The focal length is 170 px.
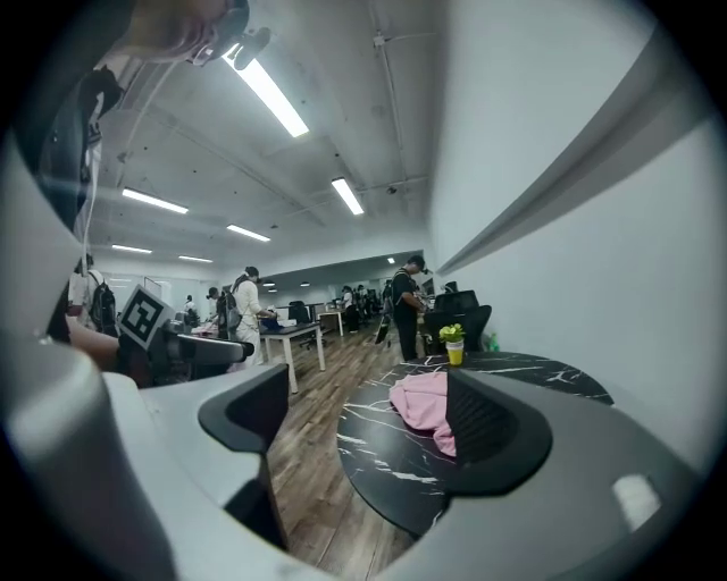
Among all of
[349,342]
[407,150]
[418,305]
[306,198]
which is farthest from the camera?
[349,342]

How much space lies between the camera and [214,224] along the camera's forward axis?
3.741 m

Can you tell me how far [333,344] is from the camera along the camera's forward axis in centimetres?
398.3

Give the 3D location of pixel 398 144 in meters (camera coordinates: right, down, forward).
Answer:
(0.451, -2.126, 2.140)

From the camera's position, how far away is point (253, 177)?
2488 mm

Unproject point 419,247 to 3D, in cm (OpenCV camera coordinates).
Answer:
(131.4, -95.9, 422.1)

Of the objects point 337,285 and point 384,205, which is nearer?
point 384,205

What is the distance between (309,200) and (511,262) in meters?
3.954

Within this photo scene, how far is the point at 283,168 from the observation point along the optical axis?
8.253 ft

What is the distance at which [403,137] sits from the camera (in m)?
1.931

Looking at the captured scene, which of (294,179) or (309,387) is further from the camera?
(294,179)

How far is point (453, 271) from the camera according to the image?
291.0 cm

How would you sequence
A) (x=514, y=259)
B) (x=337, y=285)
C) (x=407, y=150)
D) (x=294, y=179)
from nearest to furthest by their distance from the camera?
(x=514, y=259), (x=407, y=150), (x=294, y=179), (x=337, y=285)

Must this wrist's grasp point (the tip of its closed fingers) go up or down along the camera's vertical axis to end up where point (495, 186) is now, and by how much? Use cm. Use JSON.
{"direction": "up", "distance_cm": 70.5}

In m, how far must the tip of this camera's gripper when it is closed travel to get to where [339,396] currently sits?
1.988

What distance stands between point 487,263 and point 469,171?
35.34 inches

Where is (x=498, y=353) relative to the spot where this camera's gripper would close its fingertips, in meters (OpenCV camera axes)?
(0.608, 0.263, 0.547)

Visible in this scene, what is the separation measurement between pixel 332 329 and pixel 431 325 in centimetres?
443.3

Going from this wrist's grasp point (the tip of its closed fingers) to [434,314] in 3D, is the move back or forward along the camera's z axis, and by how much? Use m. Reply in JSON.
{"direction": "forward", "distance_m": 1.113}

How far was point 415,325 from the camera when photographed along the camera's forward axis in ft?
6.469

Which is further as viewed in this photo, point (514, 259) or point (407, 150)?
point (407, 150)

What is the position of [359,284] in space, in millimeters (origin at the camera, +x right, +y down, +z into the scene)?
(-270, -39, 5347)

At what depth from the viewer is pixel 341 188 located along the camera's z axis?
2.548 meters

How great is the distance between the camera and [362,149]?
224.7cm

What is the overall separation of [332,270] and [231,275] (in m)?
3.658

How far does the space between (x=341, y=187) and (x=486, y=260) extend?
2316 millimetres

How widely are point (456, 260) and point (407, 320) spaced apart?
1341 millimetres
